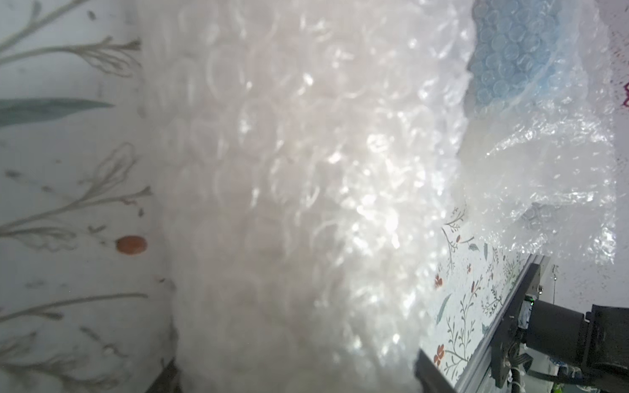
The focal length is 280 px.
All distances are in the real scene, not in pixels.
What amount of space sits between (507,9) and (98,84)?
0.777 feet

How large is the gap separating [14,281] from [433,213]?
0.331ft

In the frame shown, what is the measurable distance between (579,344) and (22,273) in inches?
20.20

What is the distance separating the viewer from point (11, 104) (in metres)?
0.063

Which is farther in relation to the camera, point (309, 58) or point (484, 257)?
point (484, 257)

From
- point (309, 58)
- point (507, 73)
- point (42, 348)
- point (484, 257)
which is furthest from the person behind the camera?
point (484, 257)

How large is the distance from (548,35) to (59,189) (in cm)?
25.8

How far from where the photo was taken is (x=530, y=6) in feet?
0.598

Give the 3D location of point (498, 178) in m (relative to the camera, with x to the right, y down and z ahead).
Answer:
(0.132, -0.013, 0.206)

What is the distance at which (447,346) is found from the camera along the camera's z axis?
263 mm

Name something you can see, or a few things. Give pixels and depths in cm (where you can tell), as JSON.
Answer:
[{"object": "long bubble wrap roll", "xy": [293, 156]}, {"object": "blue vase", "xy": [507, 38], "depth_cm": 19.0}]

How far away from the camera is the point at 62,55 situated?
67 millimetres

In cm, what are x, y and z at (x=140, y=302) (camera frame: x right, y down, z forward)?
(-5.2, 2.9, 8.4)

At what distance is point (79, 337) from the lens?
7.6cm

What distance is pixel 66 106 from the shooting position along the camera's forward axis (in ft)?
0.227

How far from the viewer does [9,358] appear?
6.8 centimetres

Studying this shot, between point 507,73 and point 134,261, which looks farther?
point 507,73

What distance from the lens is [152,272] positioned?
3.34 inches
